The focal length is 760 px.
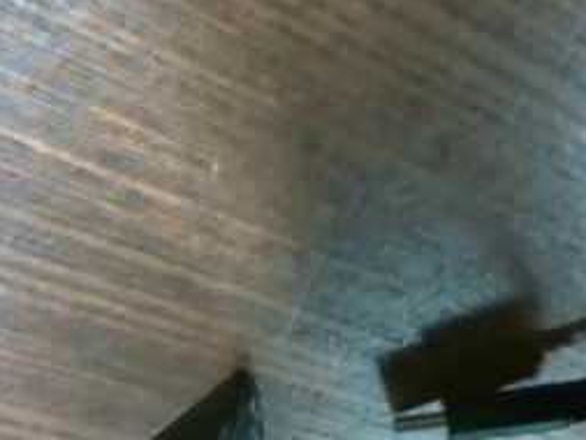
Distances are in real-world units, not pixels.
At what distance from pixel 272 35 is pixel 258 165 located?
0.59 inches

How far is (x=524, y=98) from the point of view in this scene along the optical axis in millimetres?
81

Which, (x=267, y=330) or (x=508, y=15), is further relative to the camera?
(x=267, y=330)

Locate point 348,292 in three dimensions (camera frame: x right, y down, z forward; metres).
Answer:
(0.007, 0.009, 0.094)

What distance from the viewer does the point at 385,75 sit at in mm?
79

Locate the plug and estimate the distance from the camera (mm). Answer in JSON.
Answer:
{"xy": [499, 411], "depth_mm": 103}

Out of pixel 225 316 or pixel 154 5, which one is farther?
pixel 225 316

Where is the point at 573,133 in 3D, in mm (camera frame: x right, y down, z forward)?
(33, -10, 83)

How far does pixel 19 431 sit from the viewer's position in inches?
4.06

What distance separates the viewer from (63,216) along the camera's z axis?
0.09 m

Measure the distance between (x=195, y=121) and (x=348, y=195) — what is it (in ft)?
0.06

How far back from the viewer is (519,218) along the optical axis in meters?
0.09

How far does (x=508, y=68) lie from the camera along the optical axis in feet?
0.26

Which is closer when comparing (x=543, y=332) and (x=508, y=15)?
(x=508, y=15)

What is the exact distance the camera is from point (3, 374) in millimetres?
98

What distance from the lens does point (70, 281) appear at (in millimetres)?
91

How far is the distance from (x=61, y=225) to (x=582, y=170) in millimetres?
59

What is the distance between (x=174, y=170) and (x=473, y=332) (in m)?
0.04
